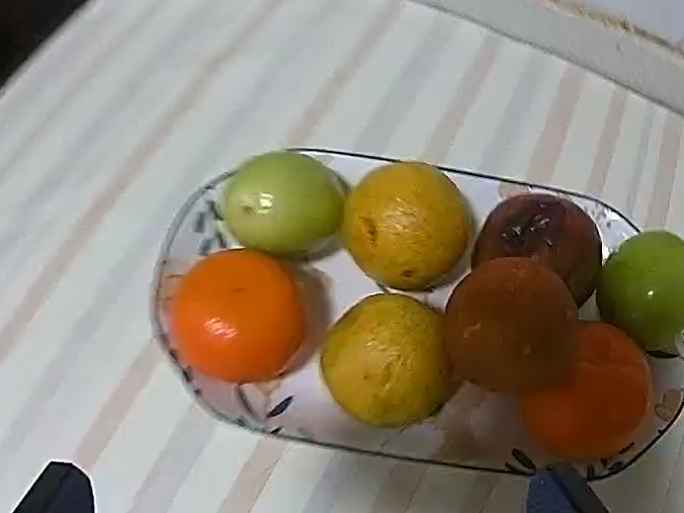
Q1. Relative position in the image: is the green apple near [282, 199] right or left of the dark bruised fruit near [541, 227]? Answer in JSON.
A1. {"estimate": "left"}

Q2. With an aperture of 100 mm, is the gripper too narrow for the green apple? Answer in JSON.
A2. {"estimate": false}

